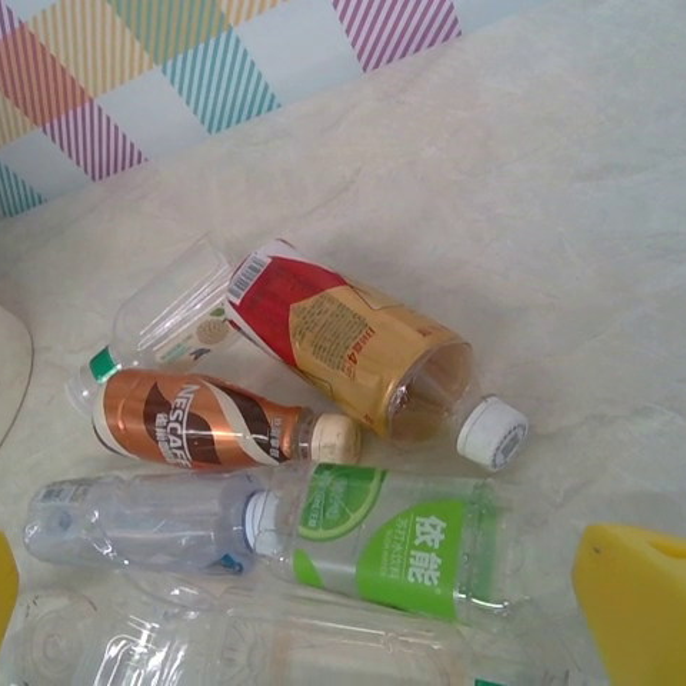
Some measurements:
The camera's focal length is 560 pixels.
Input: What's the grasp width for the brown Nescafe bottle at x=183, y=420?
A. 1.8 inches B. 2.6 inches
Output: A
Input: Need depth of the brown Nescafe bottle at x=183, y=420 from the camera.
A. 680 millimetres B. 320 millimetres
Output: B
